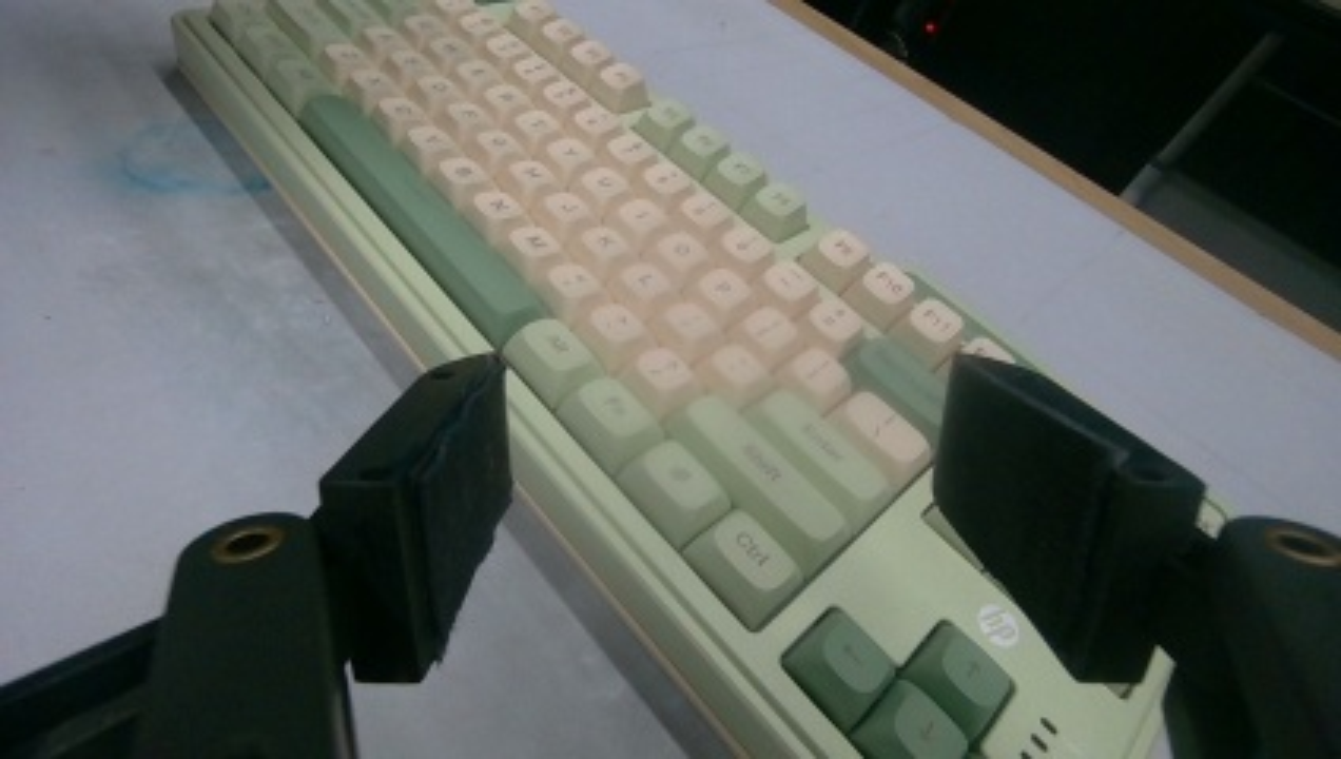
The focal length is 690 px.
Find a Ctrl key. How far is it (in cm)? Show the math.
Location: (738, 558)
Edge pixels: (712, 529), (777, 602)
Size in the image = √((777 - 712)² + (602 - 529)²) = 98 px
Physical size ≈ 2.1 cm
Depth = focal length · physical size / size in the image = 690 · 2.1 / 98 = 14.8 cm
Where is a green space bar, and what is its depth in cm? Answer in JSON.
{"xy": [491, 292], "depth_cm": 18.3}
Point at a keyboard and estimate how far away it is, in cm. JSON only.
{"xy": [561, 229], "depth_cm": 21.0}
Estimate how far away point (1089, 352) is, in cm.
29.4
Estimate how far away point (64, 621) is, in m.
0.133
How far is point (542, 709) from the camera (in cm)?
14.5
